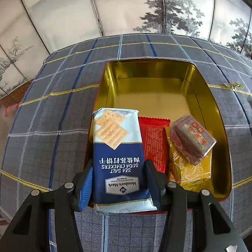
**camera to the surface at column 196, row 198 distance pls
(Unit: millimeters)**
approximately 60mm

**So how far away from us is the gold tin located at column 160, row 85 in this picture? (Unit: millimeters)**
approximately 226mm

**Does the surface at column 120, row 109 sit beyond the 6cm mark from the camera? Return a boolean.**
true

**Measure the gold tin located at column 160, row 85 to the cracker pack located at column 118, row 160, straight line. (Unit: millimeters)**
approximately 183mm

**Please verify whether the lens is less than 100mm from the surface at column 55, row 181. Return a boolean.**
false

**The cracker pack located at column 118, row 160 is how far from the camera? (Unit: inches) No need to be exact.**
approximately 4in

